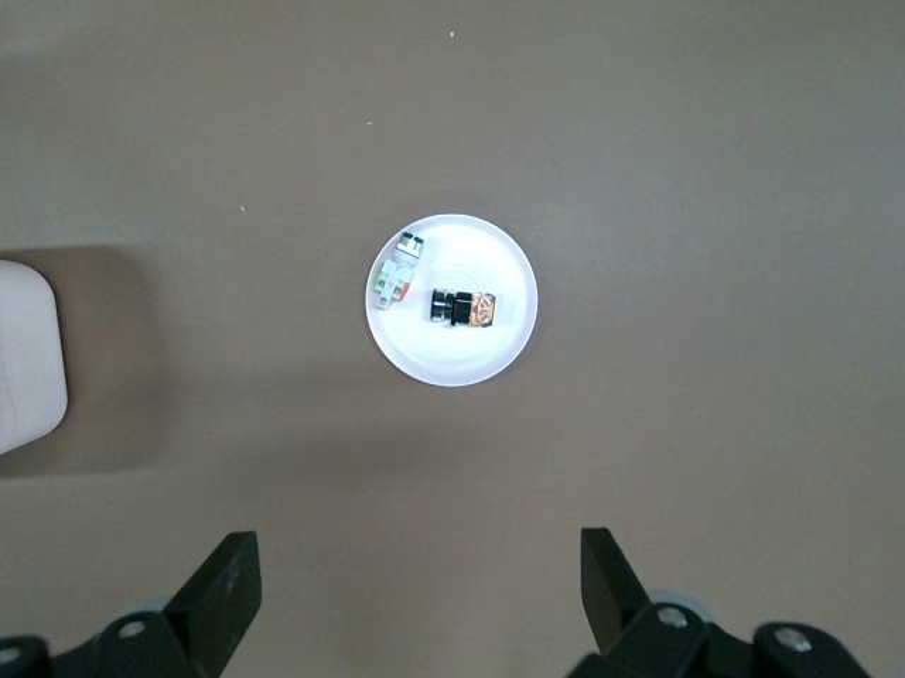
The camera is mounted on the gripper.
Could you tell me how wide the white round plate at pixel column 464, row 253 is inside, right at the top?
Approximately 0.174 m
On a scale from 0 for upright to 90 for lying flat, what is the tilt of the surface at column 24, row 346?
Approximately 12°
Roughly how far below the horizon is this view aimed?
Approximately 86°
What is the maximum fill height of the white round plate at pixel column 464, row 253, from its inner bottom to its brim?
Approximately 0.014 m
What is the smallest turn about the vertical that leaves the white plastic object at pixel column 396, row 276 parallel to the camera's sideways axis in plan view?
Approximately 62°
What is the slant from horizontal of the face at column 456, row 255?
Approximately 2°
